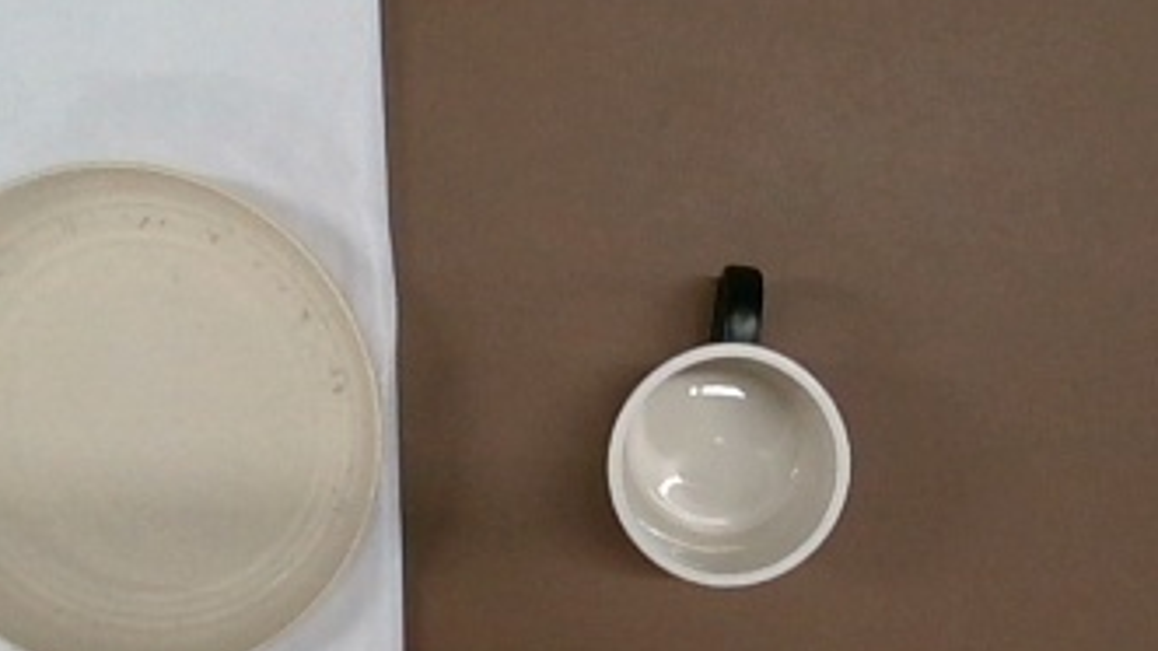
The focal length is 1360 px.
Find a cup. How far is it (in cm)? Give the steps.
Position in the image: (732, 453)
Opposite edges: (614, 502), (820, 384)
Apparent size = √((820 - 614)² + (502 - 384)²) = 237 px
Actual size ≈ 10.4 cm
Depth = focal length · actual size / apparent size = 1360 · 10.4 / 237 = 59.7 cm
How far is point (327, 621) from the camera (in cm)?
62.8
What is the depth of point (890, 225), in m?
0.600
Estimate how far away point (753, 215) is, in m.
0.601
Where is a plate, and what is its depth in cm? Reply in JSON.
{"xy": [127, 393], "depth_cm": 60.5}
